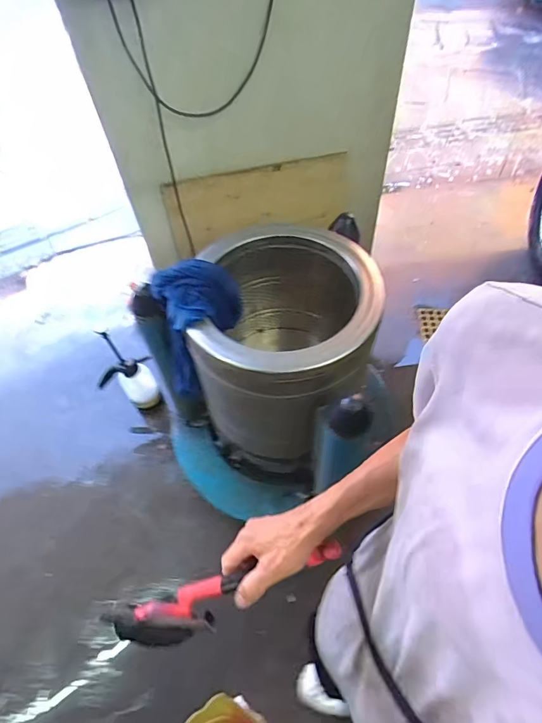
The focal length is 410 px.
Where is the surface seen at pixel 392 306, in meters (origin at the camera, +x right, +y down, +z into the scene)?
(0.632, -0.286, 2.146)

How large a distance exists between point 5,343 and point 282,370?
1.662 m

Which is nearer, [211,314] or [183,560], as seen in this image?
[211,314]

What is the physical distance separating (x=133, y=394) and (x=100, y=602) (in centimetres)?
71.4

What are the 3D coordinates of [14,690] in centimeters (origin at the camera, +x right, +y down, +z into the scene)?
(-73.6, 94.3, 118.1)

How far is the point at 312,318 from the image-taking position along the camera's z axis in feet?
4.466

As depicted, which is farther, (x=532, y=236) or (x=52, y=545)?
(x=532, y=236)

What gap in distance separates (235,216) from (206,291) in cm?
51.3

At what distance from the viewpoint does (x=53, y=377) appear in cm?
169.4

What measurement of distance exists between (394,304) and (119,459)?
1.509 meters

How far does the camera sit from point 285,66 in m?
1.231

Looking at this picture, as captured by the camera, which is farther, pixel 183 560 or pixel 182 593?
pixel 183 560

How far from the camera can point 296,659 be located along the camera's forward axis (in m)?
1.283

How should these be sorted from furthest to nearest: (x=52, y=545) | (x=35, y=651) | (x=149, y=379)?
(x=149, y=379), (x=52, y=545), (x=35, y=651)

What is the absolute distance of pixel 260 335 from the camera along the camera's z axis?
1431 mm

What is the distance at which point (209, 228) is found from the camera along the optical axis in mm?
1369

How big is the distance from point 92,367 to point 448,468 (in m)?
1.716

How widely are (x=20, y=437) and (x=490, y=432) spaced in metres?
1.763

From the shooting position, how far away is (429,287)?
2.151 m

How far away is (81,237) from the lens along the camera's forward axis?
241.0 cm

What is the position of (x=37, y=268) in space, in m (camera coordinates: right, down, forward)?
(-1.355, -0.539, 2.390)

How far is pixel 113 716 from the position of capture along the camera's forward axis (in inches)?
44.91

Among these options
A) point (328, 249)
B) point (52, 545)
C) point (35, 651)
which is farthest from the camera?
point (52, 545)
